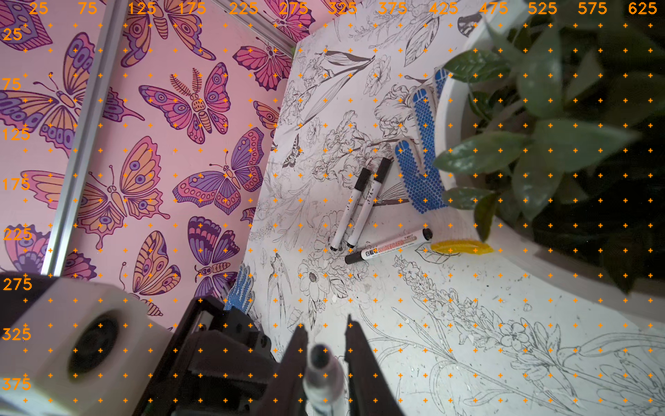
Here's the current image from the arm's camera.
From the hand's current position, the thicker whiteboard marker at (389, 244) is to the right.
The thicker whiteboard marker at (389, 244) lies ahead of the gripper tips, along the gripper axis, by 18.7 centimetres.
